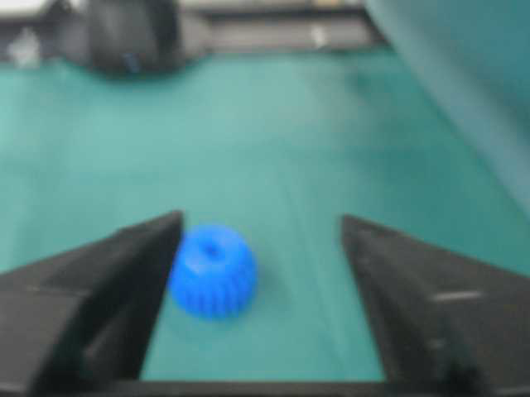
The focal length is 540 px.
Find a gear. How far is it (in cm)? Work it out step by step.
Pixel: (213, 270)
Endpoints: (210, 316), (217, 225)
Apparent span = sqrt((217 - 210)**2 + (316 - 225)**2) = 91 px
True span ~ 6.9 cm
Depth = focal length * true span / apparent span = 540 * 6.9 / 91 = 40.9 cm
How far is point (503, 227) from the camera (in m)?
0.492
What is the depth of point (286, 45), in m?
0.766
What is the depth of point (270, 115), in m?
0.628
